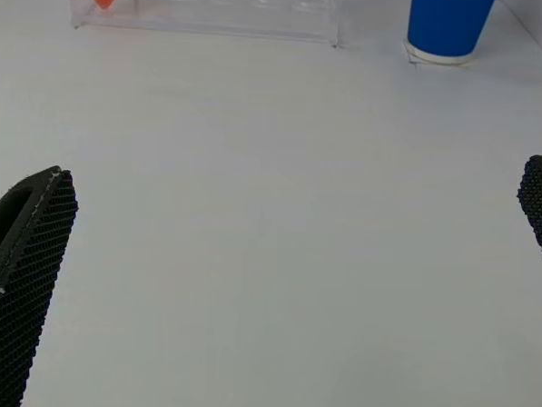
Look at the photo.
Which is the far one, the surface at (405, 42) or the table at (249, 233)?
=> The surface at (405, 42)
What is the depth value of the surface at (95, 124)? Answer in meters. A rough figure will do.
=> 0.40 m
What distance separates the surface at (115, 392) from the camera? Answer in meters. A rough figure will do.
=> 0.24 m
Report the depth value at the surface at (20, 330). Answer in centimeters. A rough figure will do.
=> 10 cm
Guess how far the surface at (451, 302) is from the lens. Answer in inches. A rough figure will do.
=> 12 in
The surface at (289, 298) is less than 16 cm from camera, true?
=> No
